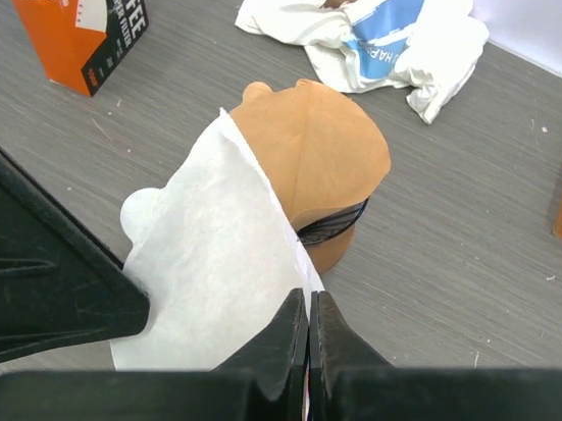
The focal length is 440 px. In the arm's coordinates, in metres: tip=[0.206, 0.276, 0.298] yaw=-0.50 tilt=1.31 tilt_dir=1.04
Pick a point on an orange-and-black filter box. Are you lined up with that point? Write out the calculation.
Orange-and-black filter box: pixel (86, 30)
Where the gripper would land if lowered vertically: (277, 397)
Gap right in the picture ≈ -0.210 m
Gap up in the picture ≈ 0.341 m
Picture right, in the arm's axes = (cos(yaw), sin(yaw)) = (cos(-0.50), sin(-0.50)) = (0.878, -0.479)
Picture up, in the arm's axes = (-sin(yaw), cos(yaw)) = (0.479, 0.878)
Move = gap right × picture right + gap up × picture up = -0.210 × (0.878, -0.479) + 0.341 × (0.479, 0.878) = (-0.021, 0.400) m
New position = tip + move = (0.206, 0.276) + (-0.021, 0.400) = (0.185, 0.676) m
Length of the move = √((-0.021)² + 0.400²) = 0.401 m
Lined up (within 0.02 m)? 0.401 ≥ 0.02, so no
